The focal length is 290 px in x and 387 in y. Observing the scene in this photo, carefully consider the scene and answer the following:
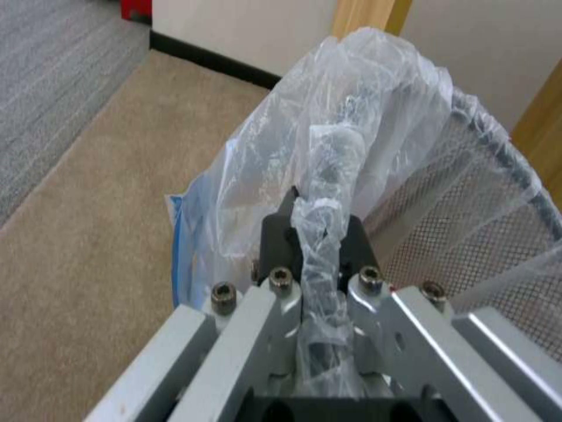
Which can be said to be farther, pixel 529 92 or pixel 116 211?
pixel 529 92

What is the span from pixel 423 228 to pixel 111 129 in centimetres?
75.5

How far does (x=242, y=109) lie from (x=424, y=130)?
852 millimetres

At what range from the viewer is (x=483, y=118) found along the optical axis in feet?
0.559

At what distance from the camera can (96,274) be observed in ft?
1.589

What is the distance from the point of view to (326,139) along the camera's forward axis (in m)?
0.122

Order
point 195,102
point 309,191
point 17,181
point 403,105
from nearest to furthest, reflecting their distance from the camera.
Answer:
point 309,191, point 403,105, point 17,181, point 195,102

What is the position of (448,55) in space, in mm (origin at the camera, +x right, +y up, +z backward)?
(597, 417, -1010)

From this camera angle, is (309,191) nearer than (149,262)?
Yes

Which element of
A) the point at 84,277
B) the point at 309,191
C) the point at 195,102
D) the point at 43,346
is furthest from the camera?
the point at 195,102

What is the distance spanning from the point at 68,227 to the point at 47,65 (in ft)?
1.693

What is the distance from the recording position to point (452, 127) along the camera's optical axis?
17.1 cm

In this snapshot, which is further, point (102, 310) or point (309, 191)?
point (102, 310)

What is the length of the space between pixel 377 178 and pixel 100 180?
0.634 m

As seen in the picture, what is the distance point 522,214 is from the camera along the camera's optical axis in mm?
185

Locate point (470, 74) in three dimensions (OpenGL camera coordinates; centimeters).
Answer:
(69.6, 37.7, -103.8)

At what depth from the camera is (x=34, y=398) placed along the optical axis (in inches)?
14.39

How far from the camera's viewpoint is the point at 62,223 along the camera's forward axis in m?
0.523

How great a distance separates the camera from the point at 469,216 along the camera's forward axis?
199 mm

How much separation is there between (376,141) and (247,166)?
6.8 cm

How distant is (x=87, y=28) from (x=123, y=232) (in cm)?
78.9

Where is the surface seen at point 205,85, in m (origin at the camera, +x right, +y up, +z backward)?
(-0.263, 0.328, -0.986)

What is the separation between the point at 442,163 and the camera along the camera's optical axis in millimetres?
185
